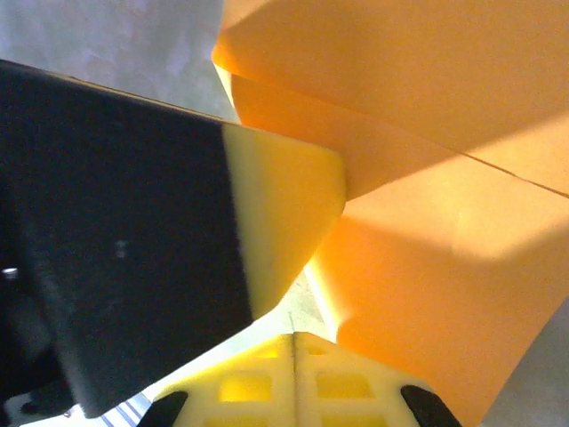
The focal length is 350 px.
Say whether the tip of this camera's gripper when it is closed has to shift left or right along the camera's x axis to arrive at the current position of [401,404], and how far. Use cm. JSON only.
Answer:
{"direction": "right", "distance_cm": 1.8}

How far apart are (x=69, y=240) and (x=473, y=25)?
7.8cm

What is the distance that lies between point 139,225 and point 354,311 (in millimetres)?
66

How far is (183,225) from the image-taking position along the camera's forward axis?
5.4 centimetres

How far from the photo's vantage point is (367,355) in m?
0.097

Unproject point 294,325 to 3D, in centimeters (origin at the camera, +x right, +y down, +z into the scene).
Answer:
(0.3, 3.6, 11.2)

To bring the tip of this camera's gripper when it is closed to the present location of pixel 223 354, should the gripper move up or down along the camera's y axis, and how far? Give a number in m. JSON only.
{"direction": "down", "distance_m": 0.020}

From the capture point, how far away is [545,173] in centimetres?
6.4

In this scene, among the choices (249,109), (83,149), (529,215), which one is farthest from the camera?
(249,109)

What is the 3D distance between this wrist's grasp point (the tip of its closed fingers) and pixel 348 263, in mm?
28

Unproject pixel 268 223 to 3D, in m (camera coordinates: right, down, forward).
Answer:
(-0.003, 0.002, 0.060)

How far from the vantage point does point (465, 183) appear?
0.072 metres

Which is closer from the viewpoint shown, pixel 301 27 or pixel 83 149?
pixel 83 149

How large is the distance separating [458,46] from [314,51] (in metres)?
0.032

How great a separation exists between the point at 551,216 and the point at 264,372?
0.209ft

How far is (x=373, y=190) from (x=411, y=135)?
0.015m

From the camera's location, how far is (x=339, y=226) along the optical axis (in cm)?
9.2

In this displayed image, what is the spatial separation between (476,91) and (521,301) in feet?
0.145

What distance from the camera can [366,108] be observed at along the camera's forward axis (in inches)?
3.14

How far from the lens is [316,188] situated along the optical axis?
0.235 ft

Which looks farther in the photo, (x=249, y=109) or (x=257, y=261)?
(x=249, y=109)

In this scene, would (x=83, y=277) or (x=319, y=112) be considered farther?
(x=319, y=112)

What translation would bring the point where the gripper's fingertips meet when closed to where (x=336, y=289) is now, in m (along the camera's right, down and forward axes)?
(0.012, -0.015, 0.005)

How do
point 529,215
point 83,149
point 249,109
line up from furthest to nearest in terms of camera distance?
point 249,109
point 529,215
point 83,149

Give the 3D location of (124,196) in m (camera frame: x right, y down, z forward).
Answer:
(-0.024, -0.003, 0.050)

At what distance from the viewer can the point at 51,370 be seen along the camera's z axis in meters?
0.063

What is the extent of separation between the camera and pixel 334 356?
0.076m
